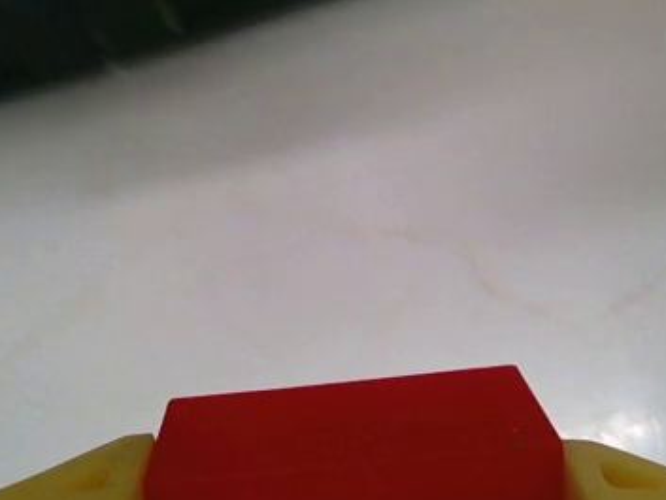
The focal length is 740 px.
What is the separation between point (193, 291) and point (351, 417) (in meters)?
0.117

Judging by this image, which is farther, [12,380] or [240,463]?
[12,380]

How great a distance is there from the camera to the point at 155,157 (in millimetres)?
193

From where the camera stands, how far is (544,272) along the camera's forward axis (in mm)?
209

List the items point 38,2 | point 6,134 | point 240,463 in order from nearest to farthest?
point 240,463, point 38,2, point 6,134

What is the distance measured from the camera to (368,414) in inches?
3.52

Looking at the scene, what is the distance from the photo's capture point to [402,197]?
202 mm

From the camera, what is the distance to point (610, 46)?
0.666 ft

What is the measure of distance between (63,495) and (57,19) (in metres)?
0.101

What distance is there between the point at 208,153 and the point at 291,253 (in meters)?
0.034

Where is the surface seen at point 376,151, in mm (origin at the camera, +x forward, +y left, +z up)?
(200, -12, 27)

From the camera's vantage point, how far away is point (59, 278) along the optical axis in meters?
0.195

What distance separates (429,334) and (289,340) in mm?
39

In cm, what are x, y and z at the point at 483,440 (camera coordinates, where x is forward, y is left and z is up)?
(8.3, -1.7, -2.1)

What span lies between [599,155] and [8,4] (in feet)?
0.505

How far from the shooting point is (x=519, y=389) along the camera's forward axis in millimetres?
92

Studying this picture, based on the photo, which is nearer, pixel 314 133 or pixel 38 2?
pixel 38 2

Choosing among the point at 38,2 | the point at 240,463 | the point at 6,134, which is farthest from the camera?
the point at 6,134

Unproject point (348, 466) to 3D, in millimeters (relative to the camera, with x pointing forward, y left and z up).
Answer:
(80, -2, -23)

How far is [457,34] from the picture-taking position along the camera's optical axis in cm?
19.8

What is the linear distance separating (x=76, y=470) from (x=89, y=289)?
0.383 ft

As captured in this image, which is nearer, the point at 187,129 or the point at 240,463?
the point at 240,463

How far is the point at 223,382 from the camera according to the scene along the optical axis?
20.2 centimetres
